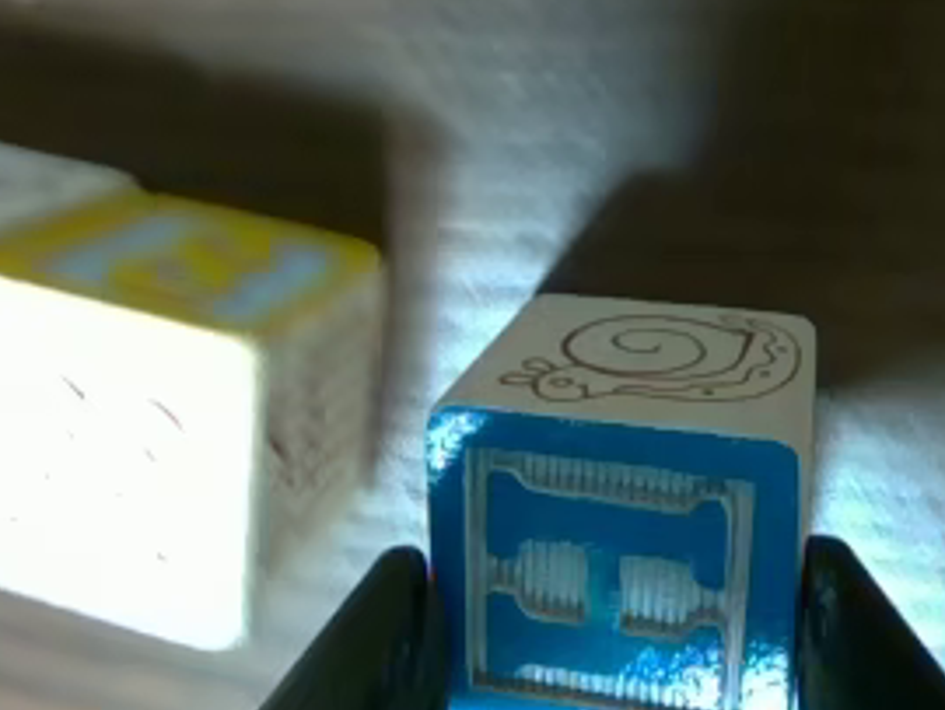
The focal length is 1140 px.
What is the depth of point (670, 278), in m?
0.115
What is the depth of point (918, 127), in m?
0.106
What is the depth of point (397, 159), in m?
0.118
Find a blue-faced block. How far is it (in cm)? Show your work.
Pixel: (624, 424)
Edge pixels: (432, 512), (798, 543)
Size in pixels = √((798 - 432)² + (543 - 512)²) = 367 px
Physical size ≈ 2.7 cm
Depth = focal length × physical size / size in pixels = 1140 × 2.7 / 367 = 8.4 cm
